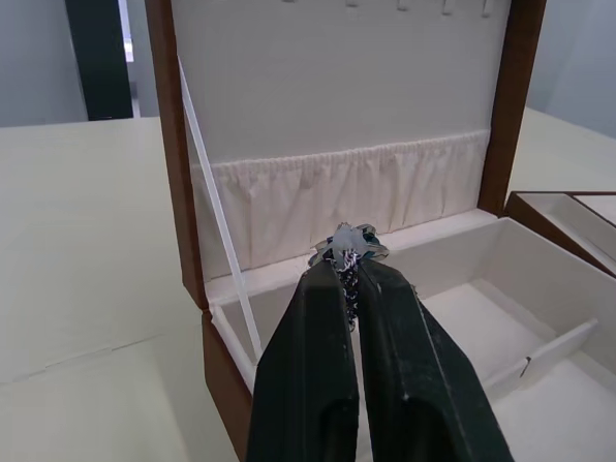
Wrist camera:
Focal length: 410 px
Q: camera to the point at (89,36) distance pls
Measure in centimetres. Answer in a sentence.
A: The point at (89,36) is at a depth of 62.3 centimetres.
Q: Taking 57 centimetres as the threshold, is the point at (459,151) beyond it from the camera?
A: No.
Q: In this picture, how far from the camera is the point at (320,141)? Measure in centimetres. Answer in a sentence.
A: The range from the camera to the point at (320,141) is 22.1 centimetres.
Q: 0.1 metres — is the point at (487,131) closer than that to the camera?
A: No.
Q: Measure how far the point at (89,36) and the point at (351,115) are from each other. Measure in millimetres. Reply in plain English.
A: Straight-line distance, the point at (89,36) to the point at (351,115): 585 millimetres.
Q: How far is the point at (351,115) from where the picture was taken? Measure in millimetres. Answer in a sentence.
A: The point at (351,115) appears at a camera distance of 226 millimetres.
